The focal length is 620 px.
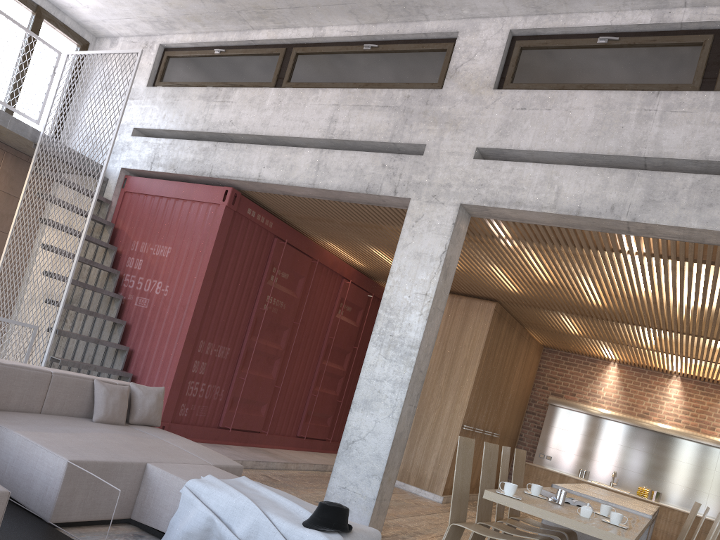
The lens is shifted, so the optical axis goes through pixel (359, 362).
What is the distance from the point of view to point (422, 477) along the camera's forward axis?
9.60 m

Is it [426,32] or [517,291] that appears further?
[517,291]

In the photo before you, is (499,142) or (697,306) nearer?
(499,142)

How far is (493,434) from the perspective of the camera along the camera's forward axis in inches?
439

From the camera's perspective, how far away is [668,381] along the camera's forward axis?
11854mm

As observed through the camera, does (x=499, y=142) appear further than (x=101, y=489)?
Yes

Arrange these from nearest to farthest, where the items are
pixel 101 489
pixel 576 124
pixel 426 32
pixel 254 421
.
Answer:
pixel 101 489 → pixel 576 124 → pixel 426 32 → pixel 254 421

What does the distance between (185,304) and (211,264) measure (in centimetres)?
58

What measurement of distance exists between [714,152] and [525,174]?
147 centimetres

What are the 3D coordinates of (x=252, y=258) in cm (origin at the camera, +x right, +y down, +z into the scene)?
(-139, -134, 793)

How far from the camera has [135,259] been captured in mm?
7890

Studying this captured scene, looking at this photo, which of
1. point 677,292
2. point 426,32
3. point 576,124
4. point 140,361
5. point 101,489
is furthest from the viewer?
point 140,361

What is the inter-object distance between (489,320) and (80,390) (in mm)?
6316

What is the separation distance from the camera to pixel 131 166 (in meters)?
8.04

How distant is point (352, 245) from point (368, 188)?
251cm

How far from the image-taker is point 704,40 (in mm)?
5099

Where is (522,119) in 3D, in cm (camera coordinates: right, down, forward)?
(149, -223, 564)

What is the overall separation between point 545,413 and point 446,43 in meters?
8.37

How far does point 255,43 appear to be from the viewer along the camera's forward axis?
7.48m

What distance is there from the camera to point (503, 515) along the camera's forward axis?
19.0ft

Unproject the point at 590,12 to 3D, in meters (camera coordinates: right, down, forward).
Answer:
(2.06, -3.13, 5.51)

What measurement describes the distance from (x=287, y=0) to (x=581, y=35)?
312cm

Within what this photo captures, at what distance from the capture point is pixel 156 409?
216 inches
